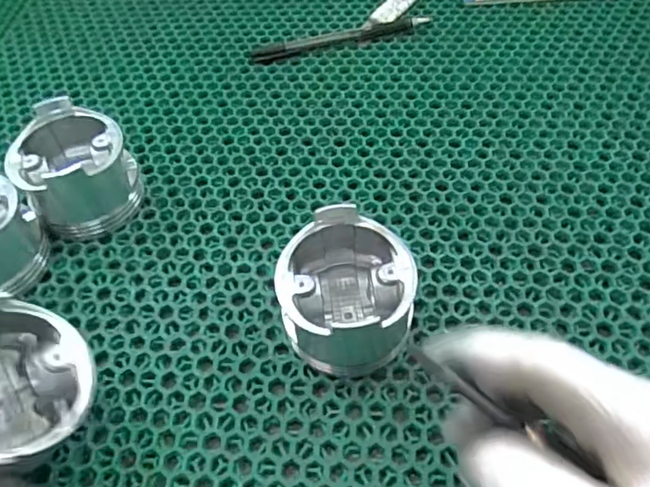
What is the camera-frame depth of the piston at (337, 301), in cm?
29.1
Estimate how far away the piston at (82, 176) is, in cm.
35.6
